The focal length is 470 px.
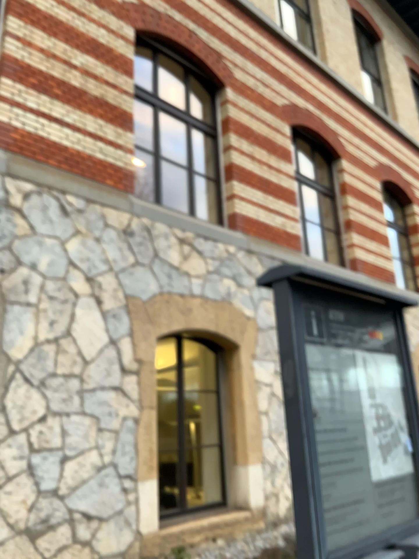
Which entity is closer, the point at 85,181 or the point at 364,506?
the point at 364,506

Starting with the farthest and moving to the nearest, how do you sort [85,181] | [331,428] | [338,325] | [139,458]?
[85,181] > [139,458] > [338,325] > [331,428]

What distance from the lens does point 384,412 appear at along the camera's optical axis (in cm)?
234

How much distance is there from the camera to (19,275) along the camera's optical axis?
4.06m

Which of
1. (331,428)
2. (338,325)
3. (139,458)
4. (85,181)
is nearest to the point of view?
(331,428)

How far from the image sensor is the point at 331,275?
2213 millimetres

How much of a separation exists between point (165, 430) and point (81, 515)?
117cm

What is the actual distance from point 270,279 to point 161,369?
3.17 meters

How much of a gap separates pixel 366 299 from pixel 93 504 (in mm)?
3029

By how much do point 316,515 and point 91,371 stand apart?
295 centimetres

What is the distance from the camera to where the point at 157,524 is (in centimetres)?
446

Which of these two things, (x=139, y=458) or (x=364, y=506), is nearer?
(x=364, y=506)

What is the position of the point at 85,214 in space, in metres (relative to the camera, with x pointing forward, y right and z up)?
(4.70, -1.23, 0.59)

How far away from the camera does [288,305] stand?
1.98 meters

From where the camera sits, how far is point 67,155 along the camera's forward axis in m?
4.86

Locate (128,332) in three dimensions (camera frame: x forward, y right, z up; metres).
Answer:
(4.73, -0.80, -0.58)

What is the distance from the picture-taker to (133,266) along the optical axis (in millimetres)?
4977

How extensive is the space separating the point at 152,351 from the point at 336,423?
120 inches

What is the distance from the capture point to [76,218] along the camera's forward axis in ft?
15.1

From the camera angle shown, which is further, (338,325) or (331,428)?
(338,325)

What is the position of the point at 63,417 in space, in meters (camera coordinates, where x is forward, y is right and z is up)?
(4.04, -1.24, -1.22)

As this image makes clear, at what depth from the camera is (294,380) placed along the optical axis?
193 cm

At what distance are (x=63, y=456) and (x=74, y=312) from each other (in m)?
1.23
